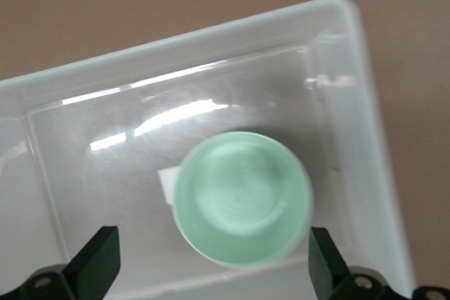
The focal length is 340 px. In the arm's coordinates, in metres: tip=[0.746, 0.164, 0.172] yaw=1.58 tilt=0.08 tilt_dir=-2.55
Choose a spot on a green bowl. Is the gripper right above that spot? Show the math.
Green bowl: pixel (242, 199)
Spot straight below the gripper: (233, 180)
Error right in the image ~ 0.009 m
Error up in the image ~ -0.020 m
Image right, in the arm's axes = (cos(yaw), sin(yaw)) = (cos(1.58), sin(1.58)) = (-0.009, 1.000)
Image up, in the arm's axes = (-sin(yaw), cos(yaw)) = (-1.000, -0.009)
Move = error right * image right + error up * image up = 0.009 * (-0.009, 1.000) + (-0.020) * (-1.000, -0.009) = (0.020, 0.009) m
Target = tip + move = (0.746, 0.164) + (0.020, 0.009) = (0.766, 0.173) m
Length of the move = sqrt(0.020**2 + 0.009**2) = 0.022 m
Lined up (within 0.02 m)? 0.022 >= 0.02, so no
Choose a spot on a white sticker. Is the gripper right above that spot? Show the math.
White sticker: pixel (166, 184)
Spot straight below the gripper: (233, 180)
Error right in the image ~ -0.069 m
Error up in the image ~ -0.003 m
Image right, in the arm's axes = (cos(yaw), sin(yaw)) = (cos(1.58), sin(1.58)) = (-0.009, 1.000)
Image up, in the arm's axes = (-sin(yaw), cos(yaw)) = (-1.000, -0.009)
Move = error right * image right + error up * image up = -0.069 * (-0.009, 1.000) + (-0.003) * (-1.000, -0.009) = (0.004, -0.069) m
Target = tip + move = (0.746, 0.164) + (0.004, -0.069) = (0.750, 0.095) m
Length of the move = sqrt(0.004**2 + (-0.069)**2) = 0.069 m
Lined up (within 0.02 m)? 0.069 >= 0.02, so no
